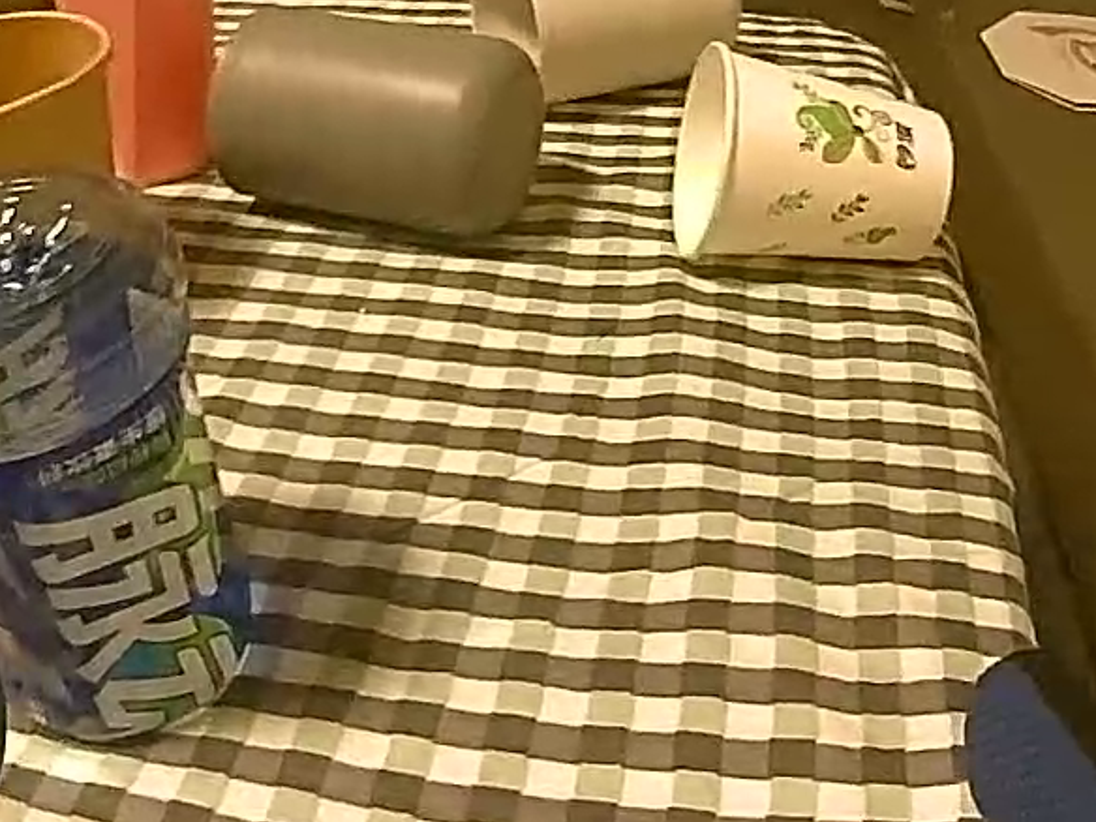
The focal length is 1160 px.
I need the brown paper cup near [6, 113] at the white cup near [789, 164]. Do I move it left or right in the picture? -> right
Is the white cup near [789, 164] too wide for gripper fingers that max out at 100 mm? (yes/no) -> no
